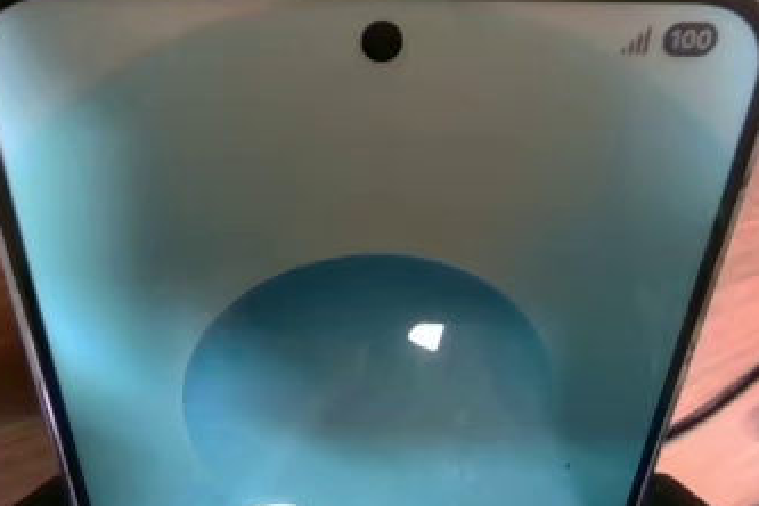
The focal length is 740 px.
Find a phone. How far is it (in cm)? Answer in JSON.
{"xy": [361, 181], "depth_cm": 6.9}
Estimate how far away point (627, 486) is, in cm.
9.0
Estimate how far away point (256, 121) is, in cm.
6.6
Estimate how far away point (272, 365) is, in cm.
7.9
